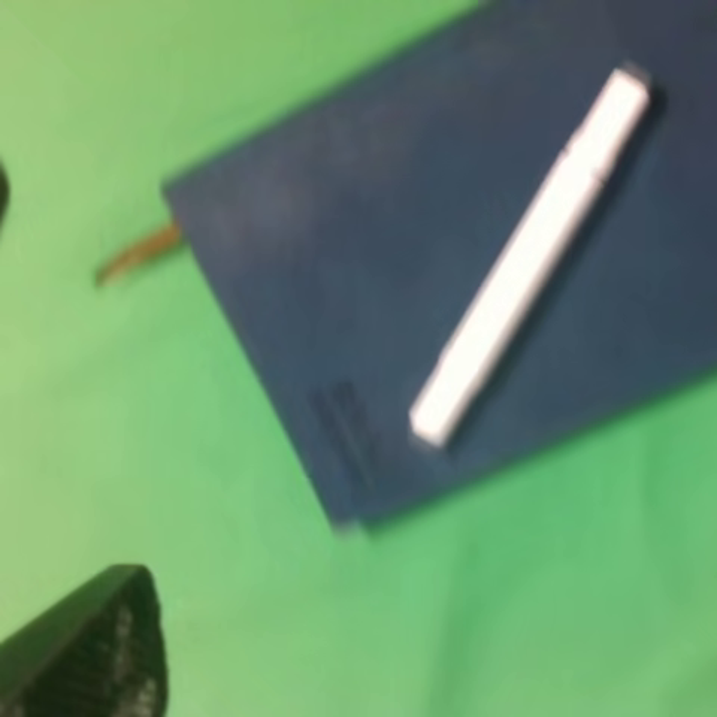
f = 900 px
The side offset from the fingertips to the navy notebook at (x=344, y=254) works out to 5 centimeters left.
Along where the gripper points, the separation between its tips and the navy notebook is 24 centimeters.
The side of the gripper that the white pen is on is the right.
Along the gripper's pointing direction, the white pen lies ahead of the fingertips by 21 centimeters.
